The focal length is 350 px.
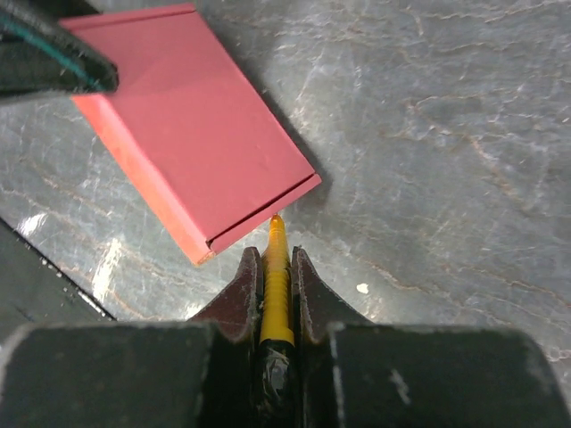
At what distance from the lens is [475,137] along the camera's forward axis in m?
0.182

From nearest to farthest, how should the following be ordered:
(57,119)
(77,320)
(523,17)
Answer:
(523,17) < (57,119) < (77,320)

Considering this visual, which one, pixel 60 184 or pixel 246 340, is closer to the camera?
pixel 246 340

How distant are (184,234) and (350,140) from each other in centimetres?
10.8

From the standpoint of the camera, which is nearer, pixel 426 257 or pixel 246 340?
pixel 246 340

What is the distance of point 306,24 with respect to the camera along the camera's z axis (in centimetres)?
20.1

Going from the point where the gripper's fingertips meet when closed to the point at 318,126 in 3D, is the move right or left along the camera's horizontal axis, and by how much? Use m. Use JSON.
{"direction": "right", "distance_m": 0.023}

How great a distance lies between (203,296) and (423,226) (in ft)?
0.520

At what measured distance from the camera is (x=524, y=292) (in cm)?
18.6

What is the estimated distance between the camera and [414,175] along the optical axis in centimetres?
19.5

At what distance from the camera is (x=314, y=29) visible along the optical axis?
200 millimetres

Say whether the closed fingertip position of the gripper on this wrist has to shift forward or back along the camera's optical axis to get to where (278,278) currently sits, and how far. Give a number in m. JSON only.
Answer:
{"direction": "back", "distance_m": 0.032}

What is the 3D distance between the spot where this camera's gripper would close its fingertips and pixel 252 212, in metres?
0.032

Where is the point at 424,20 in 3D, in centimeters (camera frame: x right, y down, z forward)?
(7.4, -10.2, 18.2)

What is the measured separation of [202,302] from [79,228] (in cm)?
12.4

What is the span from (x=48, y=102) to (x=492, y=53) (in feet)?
1.016

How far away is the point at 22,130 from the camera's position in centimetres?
29.0

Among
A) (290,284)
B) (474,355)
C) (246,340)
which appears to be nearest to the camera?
(474,355)

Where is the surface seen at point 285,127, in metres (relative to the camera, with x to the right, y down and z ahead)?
(0.001, -0.054, 0.215)

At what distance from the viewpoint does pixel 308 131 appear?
0.692 feet

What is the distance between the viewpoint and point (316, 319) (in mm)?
78

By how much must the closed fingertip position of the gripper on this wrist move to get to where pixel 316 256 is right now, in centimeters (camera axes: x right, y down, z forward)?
(2.3, 0.8, 7.2)

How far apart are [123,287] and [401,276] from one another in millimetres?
213

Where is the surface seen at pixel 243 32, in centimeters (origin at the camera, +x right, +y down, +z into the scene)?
(-2.5, -11.3, 21.4)

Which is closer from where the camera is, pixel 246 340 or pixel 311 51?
pixel 246 340

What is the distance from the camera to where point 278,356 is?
0.082m

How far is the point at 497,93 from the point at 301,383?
0.174 m
